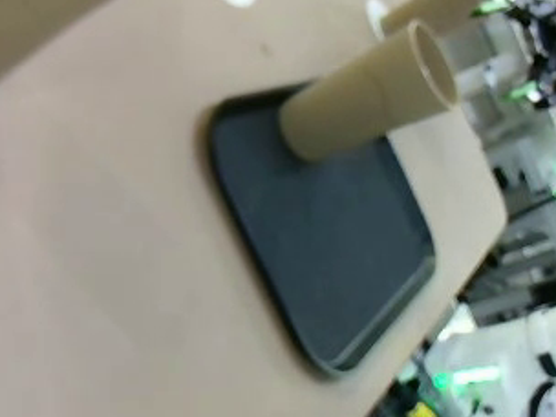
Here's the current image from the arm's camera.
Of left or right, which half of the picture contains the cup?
right
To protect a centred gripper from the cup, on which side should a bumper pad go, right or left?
right
